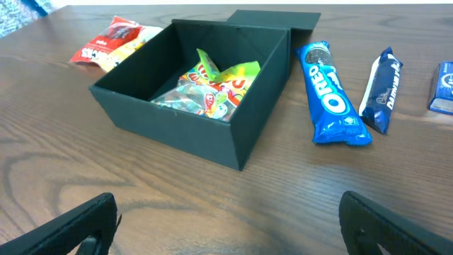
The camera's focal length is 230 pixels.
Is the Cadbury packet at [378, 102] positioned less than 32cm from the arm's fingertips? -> Yes.
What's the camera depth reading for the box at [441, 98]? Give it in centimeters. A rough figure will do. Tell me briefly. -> The camera is 26cm from the box at [441, 98].
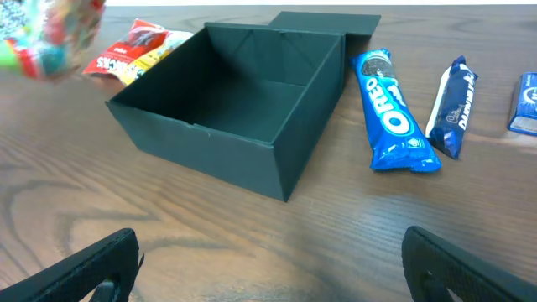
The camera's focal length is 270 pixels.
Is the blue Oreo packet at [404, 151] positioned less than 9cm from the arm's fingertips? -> No.
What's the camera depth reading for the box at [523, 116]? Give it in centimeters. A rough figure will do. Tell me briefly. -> The camera is 26cm from the box at [523, 116].
